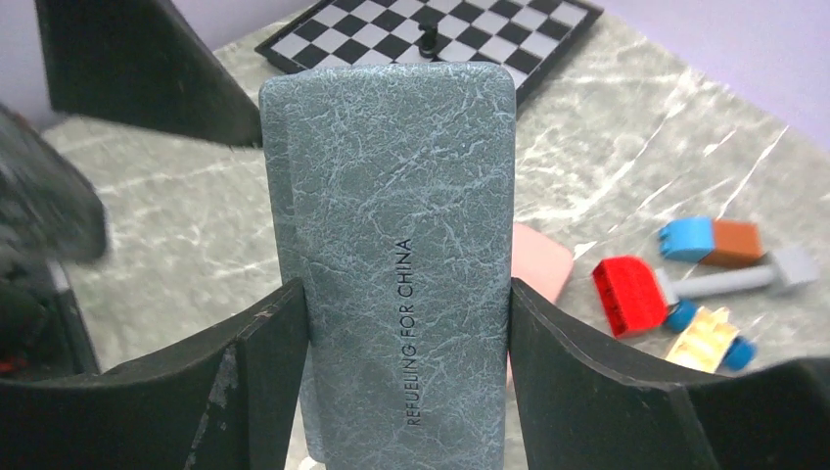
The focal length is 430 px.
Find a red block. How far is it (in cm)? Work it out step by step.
Position in the image: (629, 291)
Edge pixels: (617, 256), (644, 331)
Span in pixels = √((644 - 617)² + (331 - 256)²) = 80 px
Actual span ≈ 6.5 cm
Depth = focal length × actual span / span in pixels = 430 × 6.5 / 80 = 34.9 cm
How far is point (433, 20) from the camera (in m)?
0.542
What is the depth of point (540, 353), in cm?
9.9
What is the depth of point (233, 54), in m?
0.561
